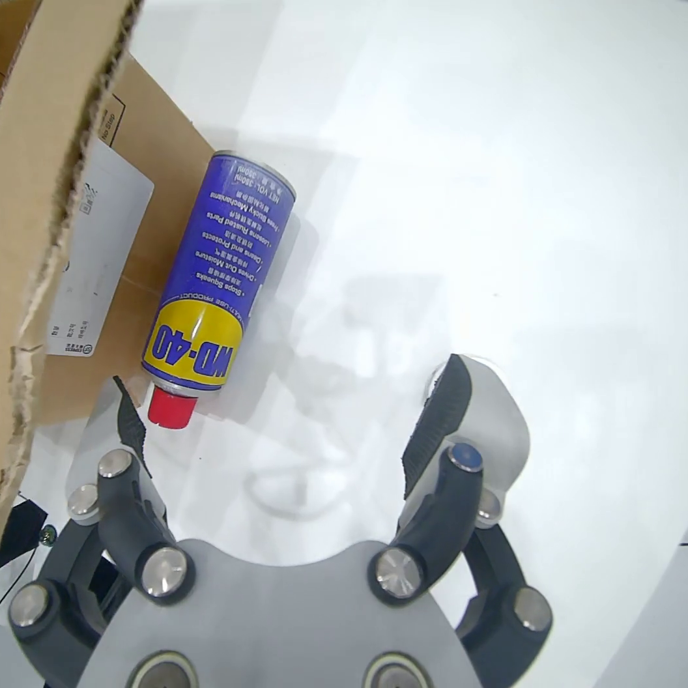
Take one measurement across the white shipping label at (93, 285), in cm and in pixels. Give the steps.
True size: about 14.2 cm
Endpoints: (77, 355), (123, 159)
Apparent size = sqrt((123 - 77)^2 + (355 - 159)^2) = 201 px
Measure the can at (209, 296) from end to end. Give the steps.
True size: about 20.4 cm
Endpoints: (162, 425), (258, 163)
Apparent size = sqrt((258 - 162)^2 + (425 - 163)^2) = 279 px
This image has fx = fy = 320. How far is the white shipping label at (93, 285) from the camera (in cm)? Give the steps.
Depth = focal length * true size / apparent size = 320 * 14.2 / 201 = 22.6 cm
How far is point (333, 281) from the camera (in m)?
0.25
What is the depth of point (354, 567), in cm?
6.1
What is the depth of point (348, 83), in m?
0.25
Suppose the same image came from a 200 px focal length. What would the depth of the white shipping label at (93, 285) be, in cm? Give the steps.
Depth = focal length * true size / apparent size = 200 * 14.2 / 201 = 14.1 cm
